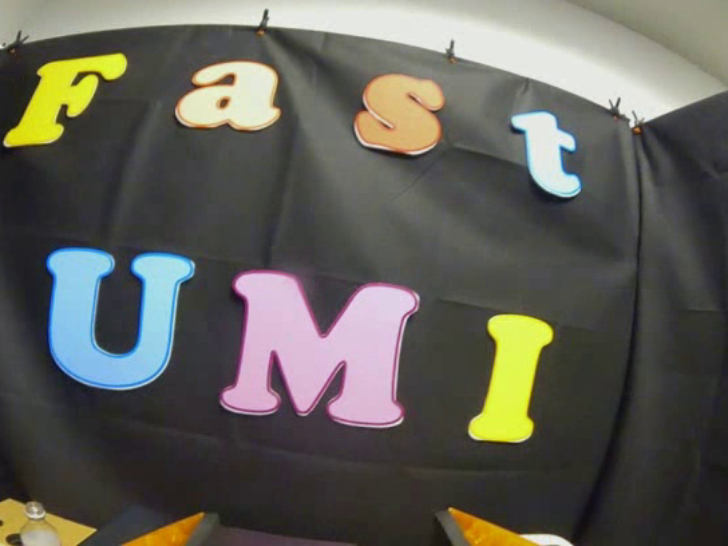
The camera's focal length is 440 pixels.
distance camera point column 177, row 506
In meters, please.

0.688 m

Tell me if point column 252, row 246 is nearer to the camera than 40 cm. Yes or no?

no

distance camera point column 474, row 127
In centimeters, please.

100.2 cm

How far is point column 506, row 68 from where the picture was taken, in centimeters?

110.4 cm

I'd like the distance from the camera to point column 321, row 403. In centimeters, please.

78.1 cm

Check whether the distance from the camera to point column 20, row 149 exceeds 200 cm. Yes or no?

no

